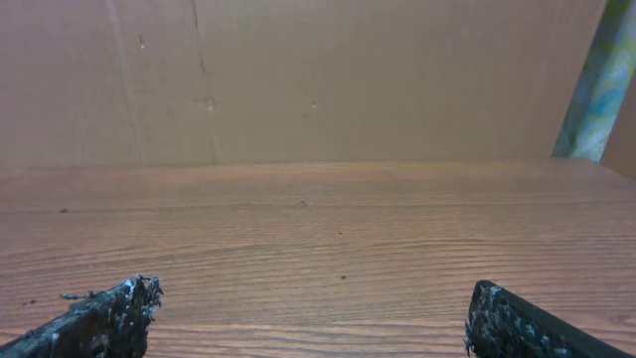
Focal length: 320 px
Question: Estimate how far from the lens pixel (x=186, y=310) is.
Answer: 31.3 centimetres.

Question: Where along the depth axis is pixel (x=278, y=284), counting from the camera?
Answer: 34.2 centimetres.

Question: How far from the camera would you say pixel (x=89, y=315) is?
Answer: 6.8 centimetres.

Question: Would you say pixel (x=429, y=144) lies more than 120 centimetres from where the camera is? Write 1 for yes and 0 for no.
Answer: 0

